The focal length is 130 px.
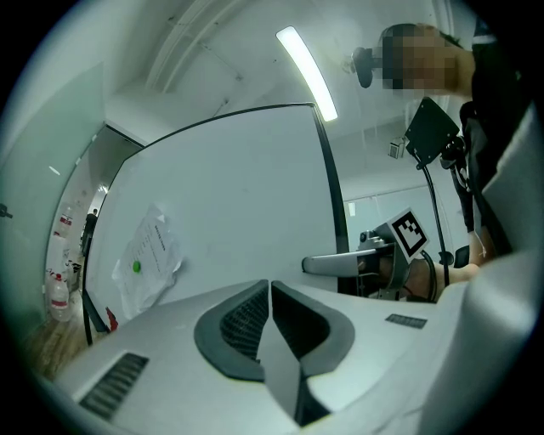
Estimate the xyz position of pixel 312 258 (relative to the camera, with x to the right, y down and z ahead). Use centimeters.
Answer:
(5.7, 5.9, 17.1)

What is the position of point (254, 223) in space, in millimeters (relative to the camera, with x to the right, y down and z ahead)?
(-28, 11, 207)

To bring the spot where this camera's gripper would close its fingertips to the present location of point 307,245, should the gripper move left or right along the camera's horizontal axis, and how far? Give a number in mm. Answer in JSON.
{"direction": "right", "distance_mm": 46}

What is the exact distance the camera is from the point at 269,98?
1682 mm

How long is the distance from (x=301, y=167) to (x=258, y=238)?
14.6 centimetres

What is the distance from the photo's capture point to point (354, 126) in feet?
6.348

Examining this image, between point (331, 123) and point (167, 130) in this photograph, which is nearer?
point (167, 130)

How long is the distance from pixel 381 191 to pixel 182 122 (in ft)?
11.572

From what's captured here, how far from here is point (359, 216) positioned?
1.970 m

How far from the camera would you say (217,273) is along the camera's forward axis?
19.9cm

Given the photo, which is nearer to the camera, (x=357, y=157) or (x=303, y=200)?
(x=303, y=200)

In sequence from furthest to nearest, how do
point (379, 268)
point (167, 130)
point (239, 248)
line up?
1. point (167, 130)
2. point (239, 248)
3. point (379, 268)

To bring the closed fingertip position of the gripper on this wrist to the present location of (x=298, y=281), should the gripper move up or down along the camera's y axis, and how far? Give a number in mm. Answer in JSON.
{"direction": "down", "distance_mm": 42}

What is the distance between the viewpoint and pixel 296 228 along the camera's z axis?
0.197 metres

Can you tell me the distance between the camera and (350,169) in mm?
2208

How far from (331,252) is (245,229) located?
0.461 ft

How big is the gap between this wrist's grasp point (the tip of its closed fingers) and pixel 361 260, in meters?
0.117

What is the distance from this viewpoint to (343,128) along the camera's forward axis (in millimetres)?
2050

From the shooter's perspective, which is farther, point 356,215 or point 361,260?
point 356,215

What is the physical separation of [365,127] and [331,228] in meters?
3.035

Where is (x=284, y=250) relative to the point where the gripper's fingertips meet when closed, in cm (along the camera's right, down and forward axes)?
(1.1, -0.3, 8.1)

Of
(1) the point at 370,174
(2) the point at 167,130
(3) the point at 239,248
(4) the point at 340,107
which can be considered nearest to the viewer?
(3) the point at 239,248

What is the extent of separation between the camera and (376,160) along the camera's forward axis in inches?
76.52

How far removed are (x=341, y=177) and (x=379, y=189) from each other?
2.451ft

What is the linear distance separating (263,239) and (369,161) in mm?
2843

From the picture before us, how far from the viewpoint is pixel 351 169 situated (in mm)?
2198

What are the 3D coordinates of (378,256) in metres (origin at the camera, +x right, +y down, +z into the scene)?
(0.146, 0.054, 0.141)
